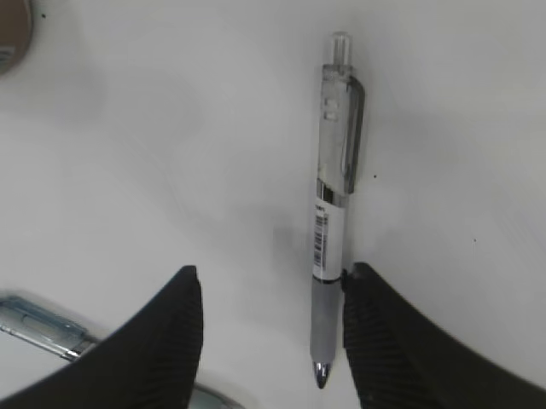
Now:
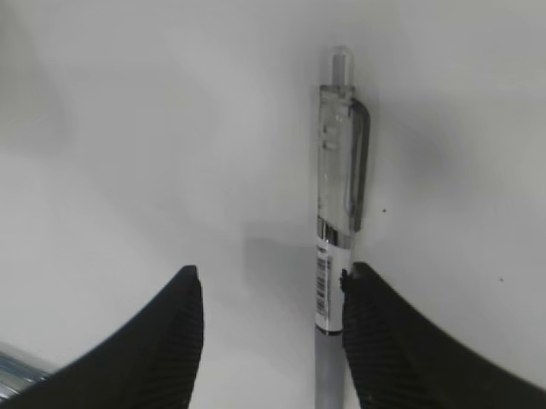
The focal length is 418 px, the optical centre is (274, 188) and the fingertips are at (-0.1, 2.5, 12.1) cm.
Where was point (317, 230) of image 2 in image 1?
[316, 190]
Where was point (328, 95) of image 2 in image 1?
[329, 72]
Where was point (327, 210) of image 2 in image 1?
[325, 173]
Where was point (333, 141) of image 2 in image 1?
[333, 113]
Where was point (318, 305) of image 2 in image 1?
[315, 258]
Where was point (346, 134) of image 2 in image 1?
[344, 106]
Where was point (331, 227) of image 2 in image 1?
[328, 188]
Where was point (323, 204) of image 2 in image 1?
[322, 167]
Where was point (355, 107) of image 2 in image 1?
[352, 84]
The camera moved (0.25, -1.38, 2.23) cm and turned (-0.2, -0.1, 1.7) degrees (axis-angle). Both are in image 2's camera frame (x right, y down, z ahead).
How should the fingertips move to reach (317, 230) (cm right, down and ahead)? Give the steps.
Same point in image 1: (316, 190)
Lens distortion: small
Corrected for the turn = (316, 190) rotated by (0.2, 0.1, -1.7) degrees = (317, 187)
Parallax in y = 187 - 230 = -43 px
Pixels from centre = 187 - 188 = -1 px
Depth = (focal length * move down - pixels from centre * move ahead) / parallax = (418 * (-1.38) - (-1) * 2.23) / (-43) = (-576.84 - (-2.23)) / (-43) = -574.61 / (-43) = 13.4 cm
Right of the camera = (x - centre x) * depth / focal length = (317 - 274) * 13.4 / 418 = 1.4 cm
Down from the camera = (y - centre y) * depth / focal length = (230 - 188) * 13.4 / 418 = 1.3 cm
Offset = (right, down, depth) - fingertips = (1.4, 1.3, 13.4) - (-0.1, 2.5, 12.1) = (1.5, -1.2, 1.3) cm
Between the fingers? no
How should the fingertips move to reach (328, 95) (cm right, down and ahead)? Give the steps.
Same point in image 1: (329, 72)
Lens distortion: small
Corrected for the turn = (329, 72) rotated by (0.2, 0.1, -1.7) degrees = (326, 69)
Parallax in y = 69 - 95 = -26 px
Pixels from centre = 69 - 188 = -119 px
Depth = (focal length * move down - pixels from centre * move ahead) / parallax = (418 * (-1.38) - (-119) * 2.23) / (-26) = (-576.84 - (-265.37)) / (-26) = -311.47 / (-26) = 12.0 cm
Right of the camera = (x - centre x) * depth / focal length = (328 - 274) * 12.0 / 418 = 1.6 cm
Down from the camera = (y - centre y) * depth / focal length = (95 - 188) * 12.0 / 418 = -2.7 cm
Offset = (right, down, depth) - fingertips = (1.6, -2.7, 12.0) - (-0.1, 2.5, 12.1) = (1.7, -5.2, -0.1) cm
Between the fingers? no
